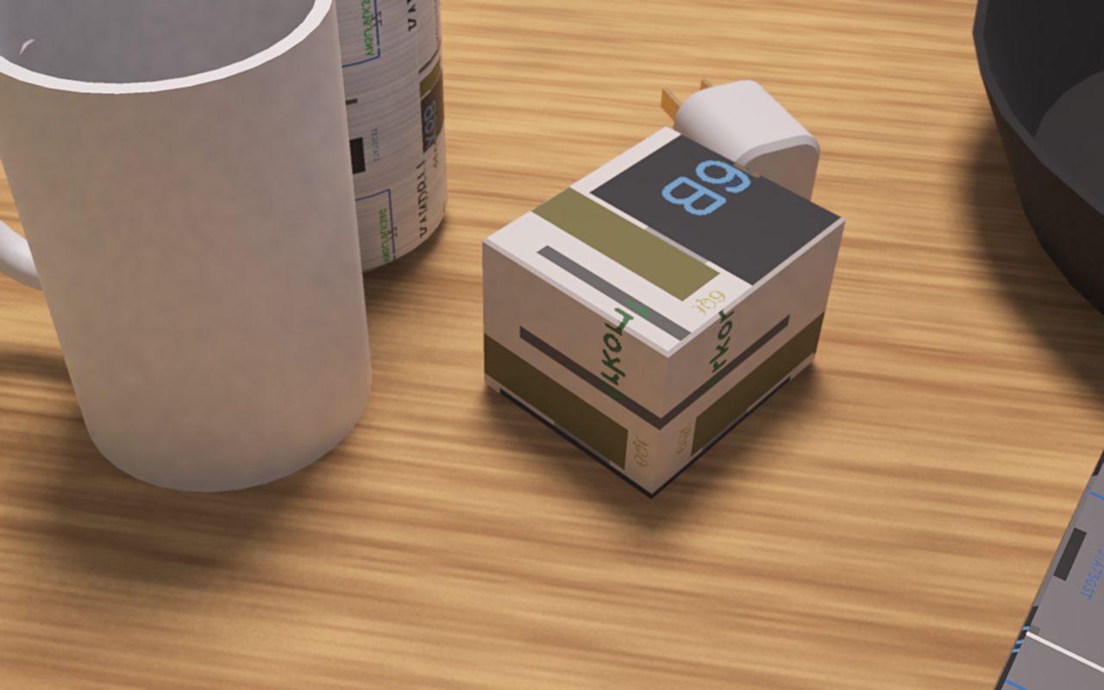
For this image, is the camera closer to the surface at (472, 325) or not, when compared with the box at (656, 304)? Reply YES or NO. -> NO.
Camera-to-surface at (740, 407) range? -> 307 mm.
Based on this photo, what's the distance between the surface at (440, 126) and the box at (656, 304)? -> 97 mm.
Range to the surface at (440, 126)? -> 340 mm.
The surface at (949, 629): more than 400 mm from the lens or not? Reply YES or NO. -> NO.
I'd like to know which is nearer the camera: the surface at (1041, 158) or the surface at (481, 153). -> The surface at (1041, 158).
